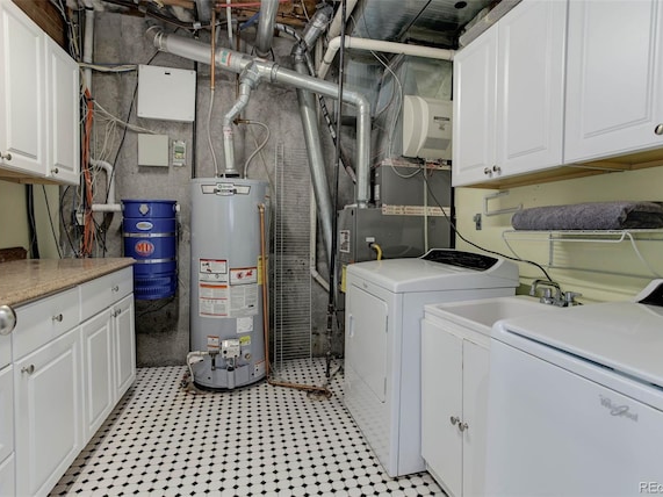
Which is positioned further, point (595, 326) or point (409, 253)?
point (409, 253)

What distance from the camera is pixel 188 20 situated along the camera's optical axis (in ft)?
9.31

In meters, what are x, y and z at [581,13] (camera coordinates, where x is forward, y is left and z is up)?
(1.23, -0.88, 0.82)

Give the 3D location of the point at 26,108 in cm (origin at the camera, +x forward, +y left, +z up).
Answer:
(193, 160, 73)

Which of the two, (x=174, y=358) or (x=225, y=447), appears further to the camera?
(x=174, y=358)

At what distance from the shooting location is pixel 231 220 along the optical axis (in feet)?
8.41

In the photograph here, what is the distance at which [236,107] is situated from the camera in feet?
8.91

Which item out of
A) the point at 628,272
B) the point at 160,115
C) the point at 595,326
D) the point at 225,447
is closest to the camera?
the point at 595,326

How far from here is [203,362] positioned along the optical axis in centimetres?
261

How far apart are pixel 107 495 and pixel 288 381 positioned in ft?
4.37

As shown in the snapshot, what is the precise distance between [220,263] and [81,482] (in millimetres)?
1359

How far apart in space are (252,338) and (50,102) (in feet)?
6.29

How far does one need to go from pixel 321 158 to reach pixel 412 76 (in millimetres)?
945

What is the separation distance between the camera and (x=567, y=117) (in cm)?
130

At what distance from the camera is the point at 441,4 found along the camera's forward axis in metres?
2.19

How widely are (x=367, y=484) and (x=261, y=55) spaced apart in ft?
10.3

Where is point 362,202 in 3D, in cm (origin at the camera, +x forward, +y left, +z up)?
(266, -24, 34)

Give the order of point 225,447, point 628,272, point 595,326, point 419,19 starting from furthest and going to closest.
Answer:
point 419,19 → point 225,447 → point 628,272 → point 595,326

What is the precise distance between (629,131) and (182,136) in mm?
2938

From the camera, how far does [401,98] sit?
260 cm

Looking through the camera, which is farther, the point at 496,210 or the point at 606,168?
the point at 496,210

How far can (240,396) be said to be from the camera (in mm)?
2525

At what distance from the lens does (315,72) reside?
318 cm
